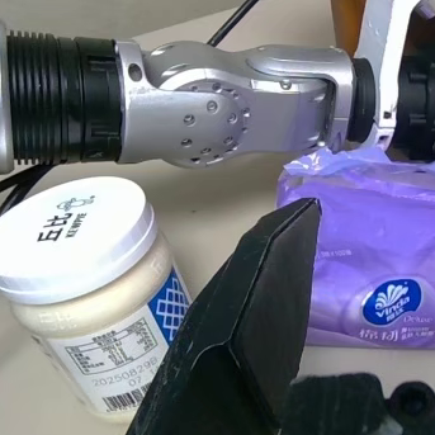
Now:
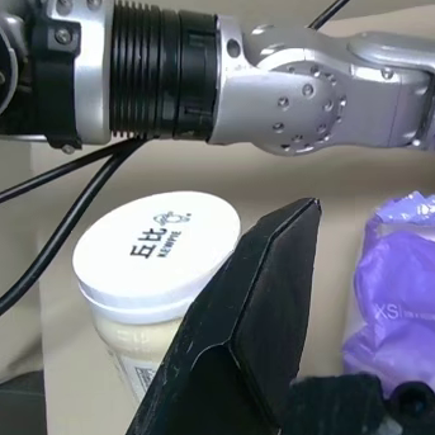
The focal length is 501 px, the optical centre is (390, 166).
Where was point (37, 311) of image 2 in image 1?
out of view
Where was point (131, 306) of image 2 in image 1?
[47, 286]
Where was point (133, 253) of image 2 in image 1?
[40, 239]
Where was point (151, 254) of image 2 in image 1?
[59, 236]
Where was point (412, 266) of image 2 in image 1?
hidden
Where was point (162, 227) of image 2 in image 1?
[67, 212]
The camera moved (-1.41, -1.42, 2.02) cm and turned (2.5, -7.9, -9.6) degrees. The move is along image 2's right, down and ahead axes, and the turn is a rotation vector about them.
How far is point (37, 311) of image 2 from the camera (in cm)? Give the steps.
Same point in image 1: out of view, so can't triangulate
Estimated depth ≈ 23.4 cm
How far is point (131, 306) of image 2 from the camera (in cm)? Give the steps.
Same point in image 1: (47, 286)
Lens distortion: too large to triangulate
Estimated depth ≈ 15.1 cm
